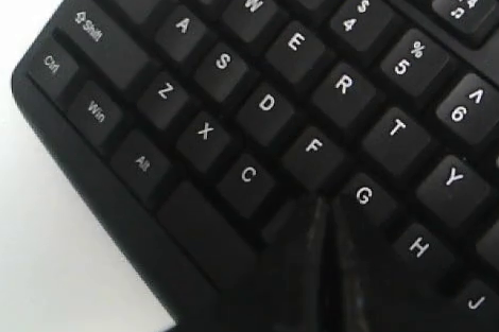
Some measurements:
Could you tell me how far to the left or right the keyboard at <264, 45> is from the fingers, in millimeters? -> left 18
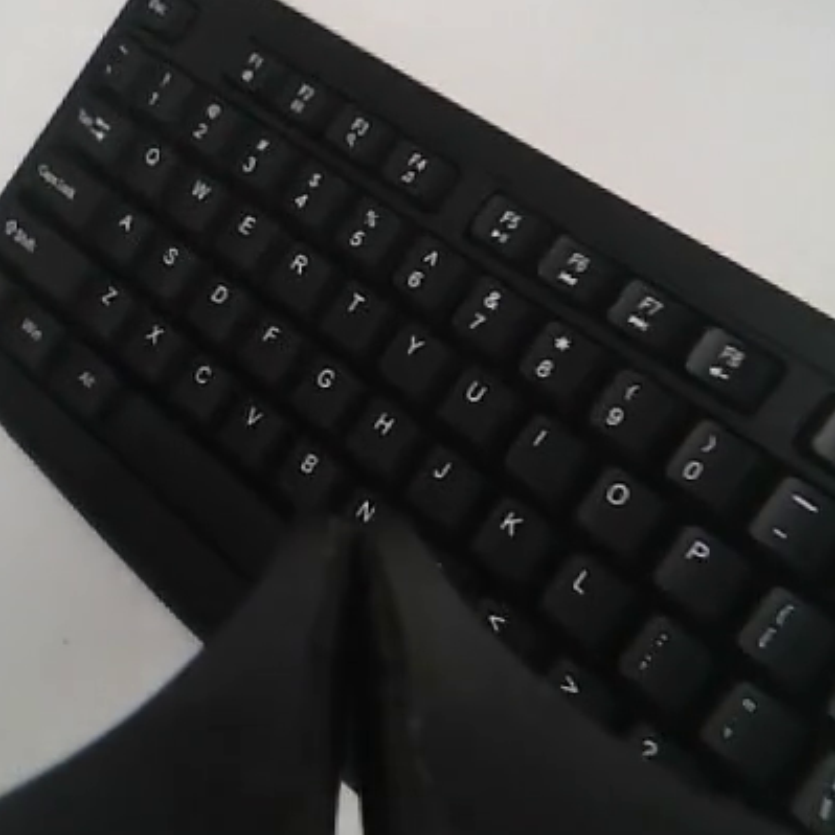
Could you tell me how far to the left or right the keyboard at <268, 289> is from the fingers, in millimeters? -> left 18
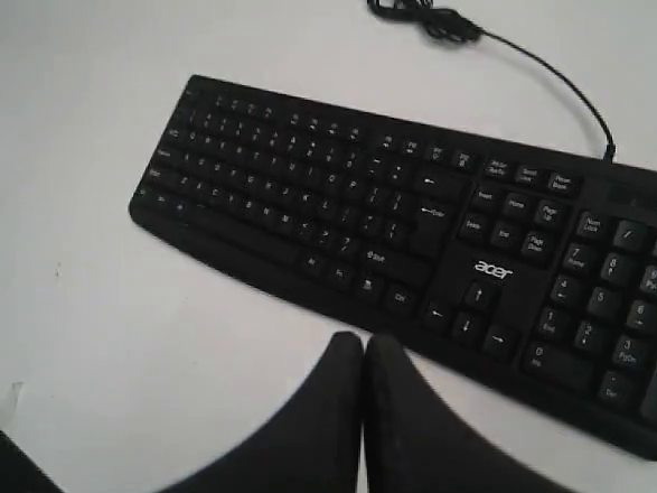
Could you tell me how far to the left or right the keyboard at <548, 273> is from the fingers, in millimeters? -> right 105
